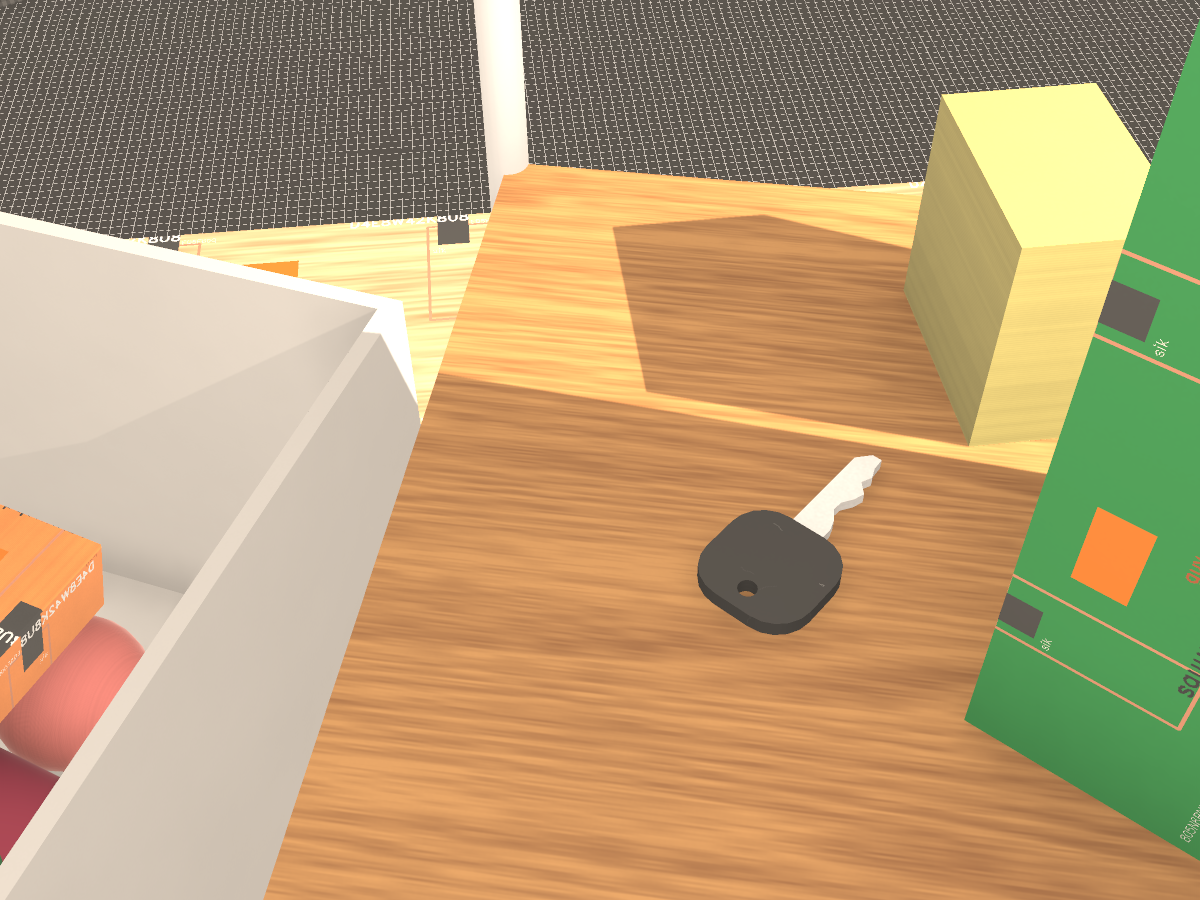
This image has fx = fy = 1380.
**Question:** Do you think the key @ x=782, y=557 or the surface at x=634, y=349 is closer to the camera?
a) the key @ x=782, y=557 b) the surface at x=634, y=349
**Answer:** a

**Question:** What is the depth value of the block @ x=1019, y=250?
a) 10 in b) 17 in
**Answer:** a

**Question:** Does the camera see the surface at x=1172, y=46 at a greater distance than the surface at x=111, y=605?
a) No b) Yes
**Answer:** b

**Question:** which one is more distant the surface at x=712, y=883 or the surface at x=862, y=556
a) the surface at x=862, y=556 b) the surface at x=712, y=883
**Answer:** a

